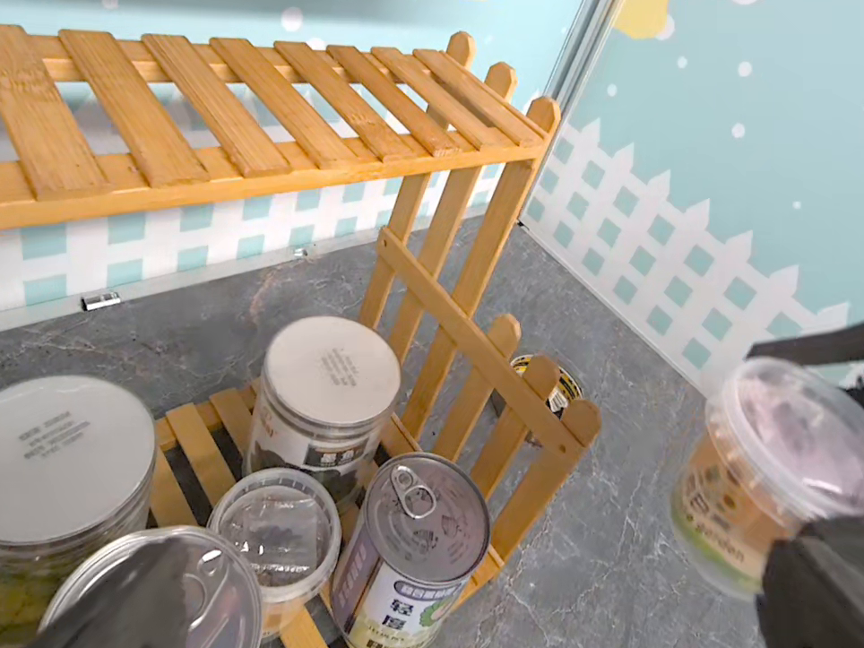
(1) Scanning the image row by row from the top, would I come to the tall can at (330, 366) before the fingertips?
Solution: Yes.
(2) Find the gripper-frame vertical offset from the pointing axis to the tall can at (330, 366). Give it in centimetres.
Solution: Go 14.5 centimetres down.
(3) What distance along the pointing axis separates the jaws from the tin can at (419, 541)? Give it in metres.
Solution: I'd say 0.160 metres.
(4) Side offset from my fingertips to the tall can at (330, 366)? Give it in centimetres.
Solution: Something like 8.4 centimetres left.
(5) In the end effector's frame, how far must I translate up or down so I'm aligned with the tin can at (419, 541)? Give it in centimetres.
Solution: Go 19.6 centimetres down.
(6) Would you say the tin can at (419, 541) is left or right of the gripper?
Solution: Left, I think.
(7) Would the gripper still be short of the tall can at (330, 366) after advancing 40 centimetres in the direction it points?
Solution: No.
